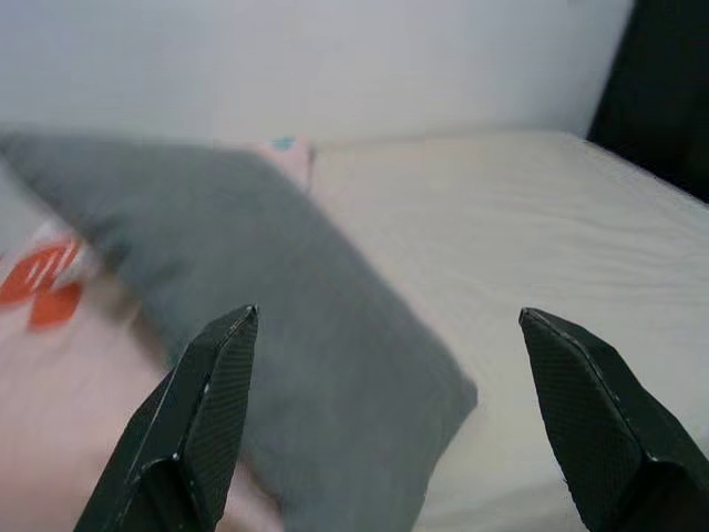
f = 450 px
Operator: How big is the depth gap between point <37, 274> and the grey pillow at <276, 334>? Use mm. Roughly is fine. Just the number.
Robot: 129
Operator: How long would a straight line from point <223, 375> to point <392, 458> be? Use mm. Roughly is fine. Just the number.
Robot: 247
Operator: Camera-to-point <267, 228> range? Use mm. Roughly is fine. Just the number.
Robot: 349
